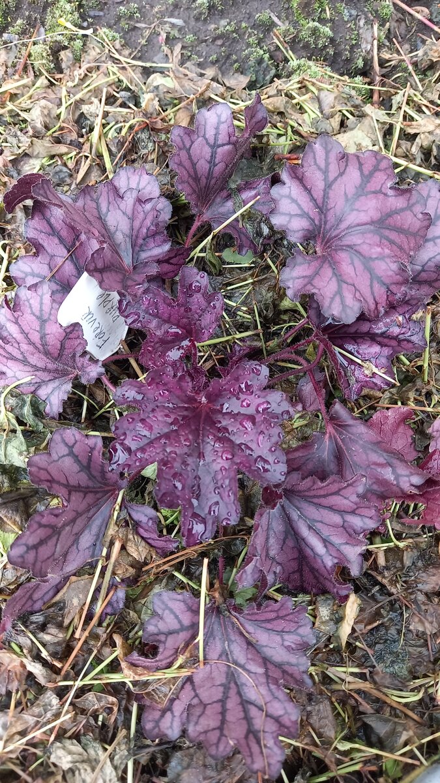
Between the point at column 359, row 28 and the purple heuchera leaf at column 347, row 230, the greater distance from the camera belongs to the point at column 359, row 28.
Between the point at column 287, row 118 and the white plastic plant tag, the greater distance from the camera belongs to the point at column 287, row 118.
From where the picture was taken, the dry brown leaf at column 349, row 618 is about 35.9 cm away.
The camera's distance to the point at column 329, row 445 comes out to 37.0 cm.
